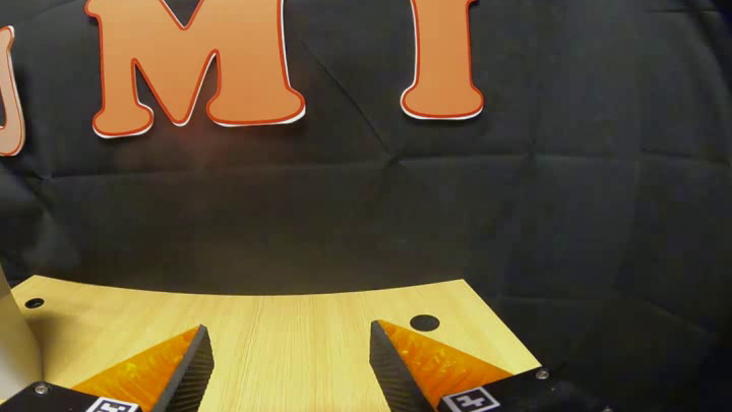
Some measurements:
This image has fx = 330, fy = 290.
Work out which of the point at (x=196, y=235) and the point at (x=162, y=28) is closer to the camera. the point at (x=162, y=28)
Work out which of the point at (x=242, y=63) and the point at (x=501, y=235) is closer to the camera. the point at (x=242, y=63)
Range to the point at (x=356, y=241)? 23.8 inches
